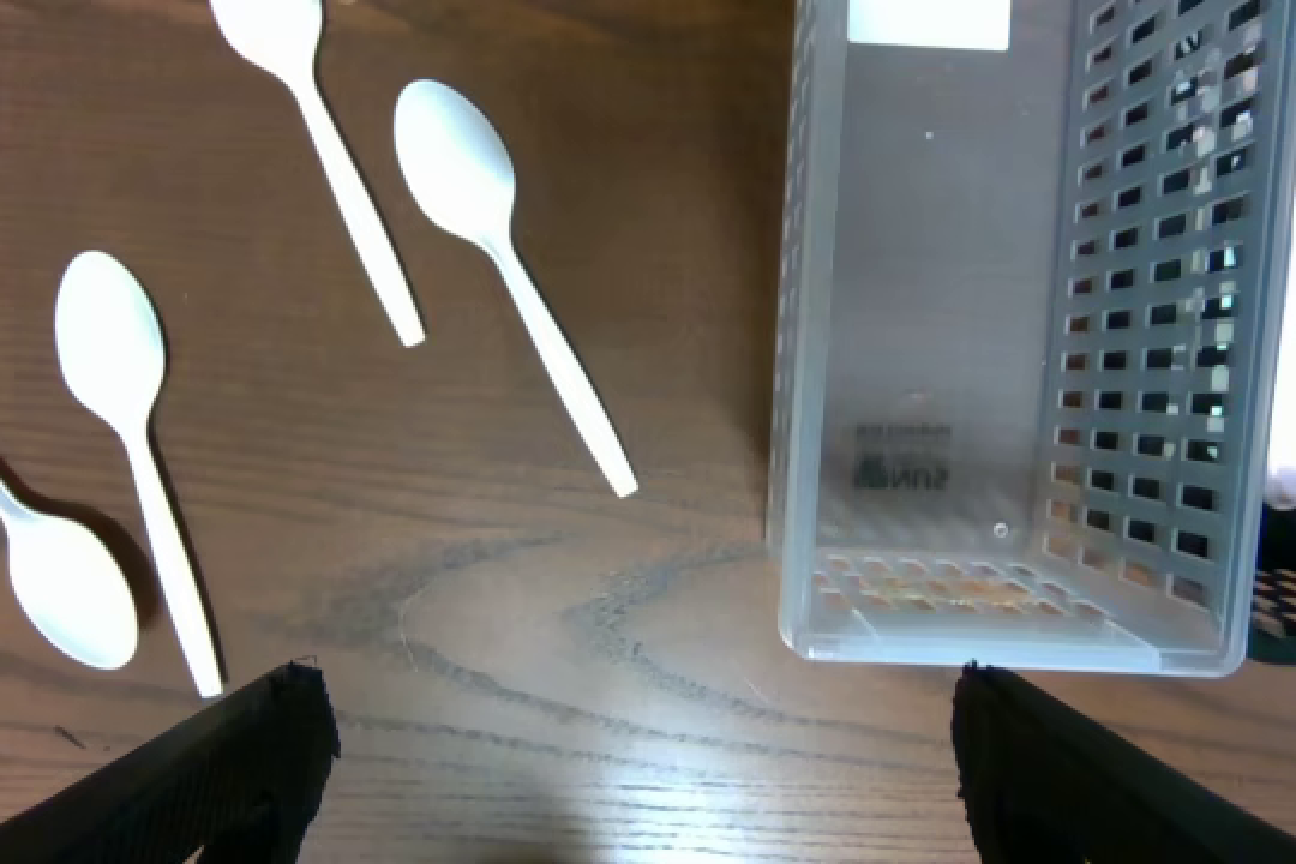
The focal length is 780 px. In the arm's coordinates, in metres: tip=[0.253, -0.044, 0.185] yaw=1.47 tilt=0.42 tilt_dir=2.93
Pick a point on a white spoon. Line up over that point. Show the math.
White spoon: pixel (454, 164)
Spot straight below the gripper: (607, 504)
Error right in the image ≈ -0.056 m
Error up in the image ≈ 0.124 m
Image right, in the arm's axes = (cos(yaw), sin(yaw)) = (cos(1.47), sin(1.47)) = (0.101, 0.995)
Image up, in the arm's axes = (-sin(yaw), cos(yaw)) = (-0.995, 0.101)
Move = error right × image right + error up × image up = -0.056 × (0.101, 0.995) + 0.124 × (-0.995, 0.101) = (-0.129, -0.043) m
New position = tip + move = (0.253, -0.044) + (-0.129, -0.043) = (0.124, -0.087) m
Distance to move = √((-0.129)² + (-0.043)²) = 0.136 m
Lined up before the move (within 0.02 m)? 0.136 ≥ 0.02, so no
